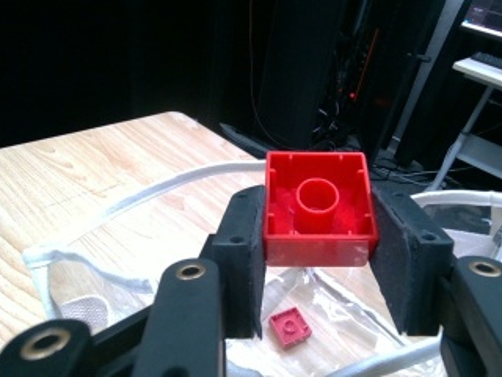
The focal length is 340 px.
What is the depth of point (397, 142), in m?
2.099
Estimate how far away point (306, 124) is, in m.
1.663
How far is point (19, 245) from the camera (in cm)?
35.2
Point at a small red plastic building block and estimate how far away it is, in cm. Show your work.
Location: (289, 325)
Edges: (282, 313), (298, 342)
Size in pixels = sqrt((298 - 282)^2 + (342 - 313)^2) = 33 px
Real size: about 3.2 cm
Depth = focal length * real size / size in pixels = 340 * 3.2 / 33 = 33.0 cm
